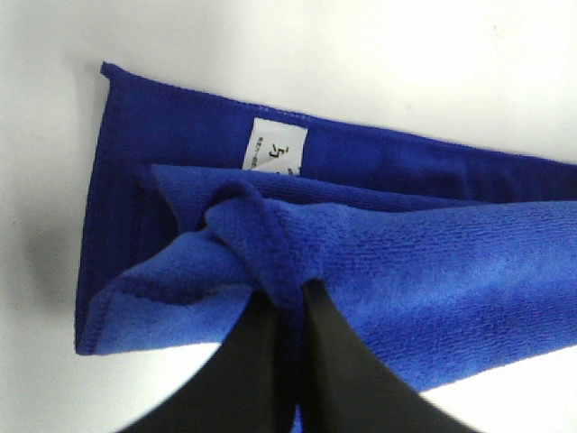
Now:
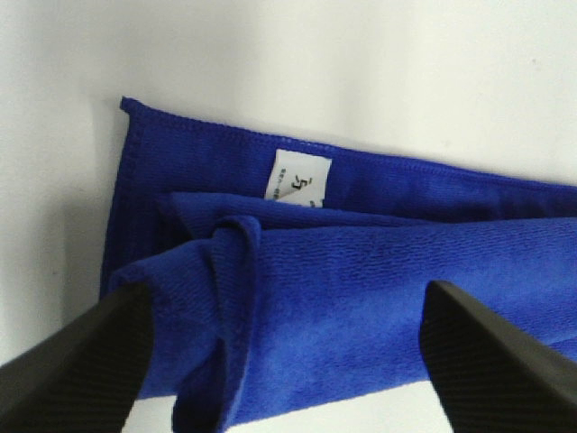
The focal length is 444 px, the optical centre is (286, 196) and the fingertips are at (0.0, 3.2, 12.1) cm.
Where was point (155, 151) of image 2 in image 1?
[135, 116]
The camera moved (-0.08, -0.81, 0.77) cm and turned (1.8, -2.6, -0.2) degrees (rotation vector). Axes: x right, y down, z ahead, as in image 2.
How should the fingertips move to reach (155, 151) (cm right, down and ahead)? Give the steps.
Match in image 1: (135, 116)
Lens distortion: small
Without the rotation = (135, 116) rotated by (-1.8, 2.6, 0.2) degrees = (158, 131)
Disparity in y = 131 - 151 = -20 px
Pixels from centre = 131 - 196 = -65 px
Depth = (focal length * move down - pixels from centre * move ahead) / disparity = (444 * (-0.81) - (-65) * 0.77) / (-20) = (-359.64 - (-50.05)) / (-20) = -309.59 / (-20) = 15.5 cm
Right of the camera = (x - centre x) * depth / focal length = (155 - 286) * 15.5 / 444 = -4.6 cm
Down from the camera = (y - centre y) * depth / focal length = (151 - 196) * 15.5 / 444 = -1.6 cm
From the fingertips = (right, down, depth) - fingertips = (-4.6, -1.6, 15.5) - (0.0, 3.2, 12.1) = (-4.6, -4.8, 3.4) cm
Between the fingers? no
